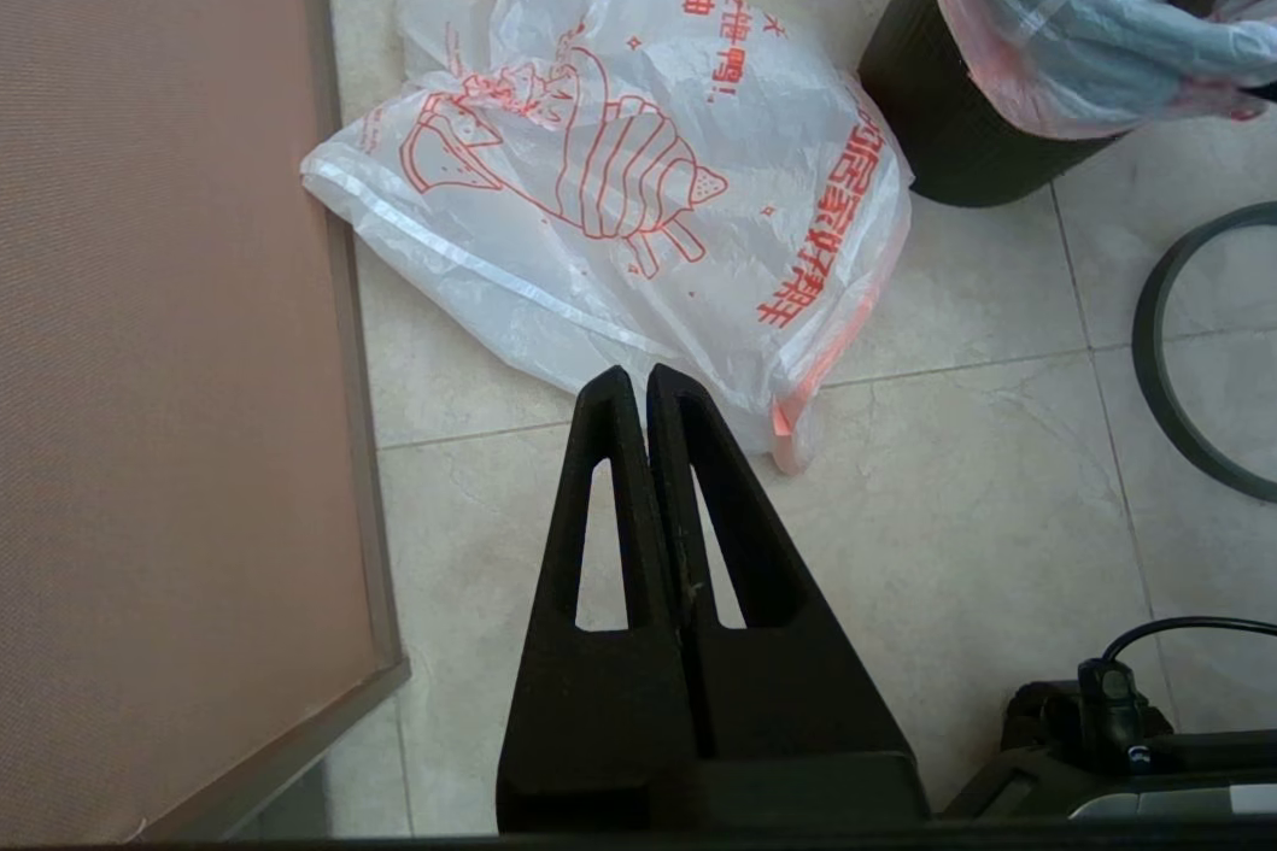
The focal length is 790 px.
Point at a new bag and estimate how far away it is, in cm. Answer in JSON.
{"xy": [625, 189], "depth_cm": 61.9}
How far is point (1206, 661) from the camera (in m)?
0.635
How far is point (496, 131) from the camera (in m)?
0.617
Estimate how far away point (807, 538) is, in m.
0.657
